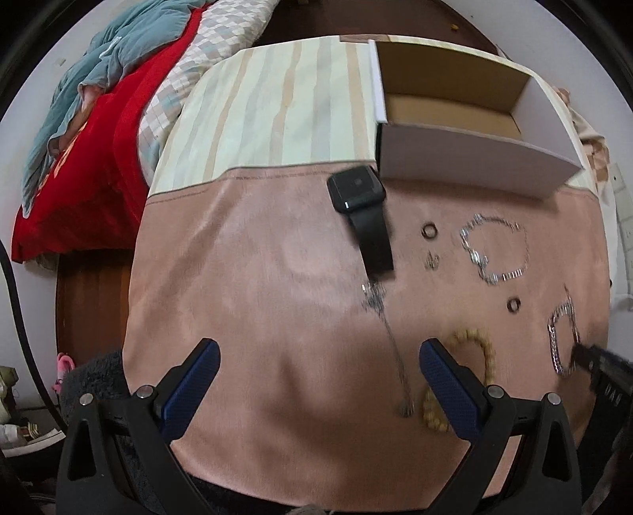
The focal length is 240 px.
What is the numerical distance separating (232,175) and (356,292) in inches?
6.35

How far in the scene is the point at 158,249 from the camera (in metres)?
0.222

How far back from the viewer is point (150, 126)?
0.243 meters

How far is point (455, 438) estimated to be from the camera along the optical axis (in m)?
0.142

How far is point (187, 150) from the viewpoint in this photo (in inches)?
9.51

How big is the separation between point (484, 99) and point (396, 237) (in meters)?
0.207

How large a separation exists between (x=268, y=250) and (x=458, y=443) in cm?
23.6

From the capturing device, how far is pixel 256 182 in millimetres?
210

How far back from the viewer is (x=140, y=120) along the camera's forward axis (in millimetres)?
234

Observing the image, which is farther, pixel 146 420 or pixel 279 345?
pixel 279 345

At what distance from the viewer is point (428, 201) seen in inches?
7.14

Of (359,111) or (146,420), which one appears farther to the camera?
(359,111)

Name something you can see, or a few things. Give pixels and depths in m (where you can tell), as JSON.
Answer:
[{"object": "empty white box", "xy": [471, 115], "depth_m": 0.185}, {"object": "red blanket", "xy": [91, 151]}, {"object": "black smartwatch", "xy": [360, 202], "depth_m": 0.140}, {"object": "thin necklace", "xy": [390, 329]}, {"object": "bead bracelet", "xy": [475, 349]}]

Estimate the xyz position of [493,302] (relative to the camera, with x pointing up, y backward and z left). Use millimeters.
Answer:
(-27, -158, -141)

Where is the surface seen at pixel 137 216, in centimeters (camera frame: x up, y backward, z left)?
(9.8, -35.3, 33.9)

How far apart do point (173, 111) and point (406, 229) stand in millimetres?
362

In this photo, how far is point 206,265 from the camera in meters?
0.205

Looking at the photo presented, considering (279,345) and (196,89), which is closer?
(279,345)
